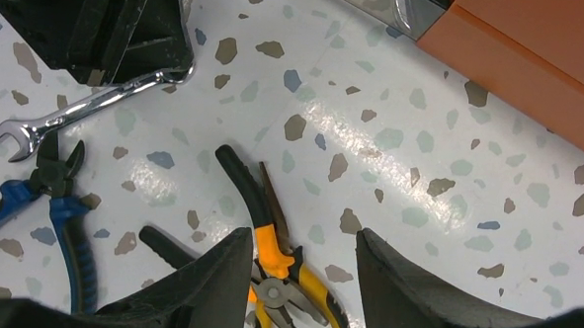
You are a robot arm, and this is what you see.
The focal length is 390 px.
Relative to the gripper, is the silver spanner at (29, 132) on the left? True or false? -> true
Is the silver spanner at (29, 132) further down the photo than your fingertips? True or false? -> false
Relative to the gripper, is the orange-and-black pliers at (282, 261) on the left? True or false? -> true
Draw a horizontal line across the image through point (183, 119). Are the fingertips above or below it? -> below
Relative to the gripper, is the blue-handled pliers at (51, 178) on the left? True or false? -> true
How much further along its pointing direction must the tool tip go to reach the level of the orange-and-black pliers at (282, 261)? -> 45 mm
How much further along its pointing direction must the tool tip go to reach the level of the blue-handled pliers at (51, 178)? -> 89 mm
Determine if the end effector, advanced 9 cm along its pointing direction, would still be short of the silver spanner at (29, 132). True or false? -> true
